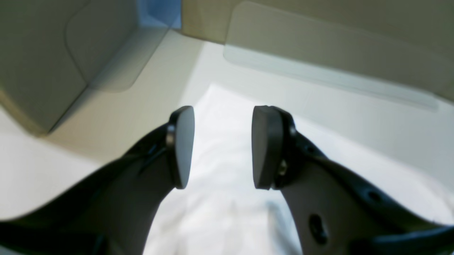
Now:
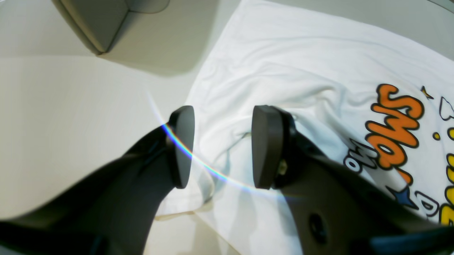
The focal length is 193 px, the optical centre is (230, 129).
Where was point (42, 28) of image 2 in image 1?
out of view
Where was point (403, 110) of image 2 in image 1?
hidden
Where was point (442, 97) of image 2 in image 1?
hidden
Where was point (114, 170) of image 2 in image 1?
on the gripper
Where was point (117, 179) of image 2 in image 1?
on the gripper
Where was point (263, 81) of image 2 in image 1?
[213, 189]
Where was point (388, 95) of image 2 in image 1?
hidden
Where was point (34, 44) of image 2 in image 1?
out of view
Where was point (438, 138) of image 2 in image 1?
out of view
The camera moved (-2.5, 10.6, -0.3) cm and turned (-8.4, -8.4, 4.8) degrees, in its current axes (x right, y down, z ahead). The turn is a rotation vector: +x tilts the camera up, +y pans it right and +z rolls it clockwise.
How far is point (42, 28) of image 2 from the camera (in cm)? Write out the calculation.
Same point in image 1: out of view, so can't triangulate
Estimated depth ≈ 32.0 cm
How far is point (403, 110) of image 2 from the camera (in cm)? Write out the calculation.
Same point in image 1: hidden, so can't triangulate
Estimated depth ≈ 25.6 cm
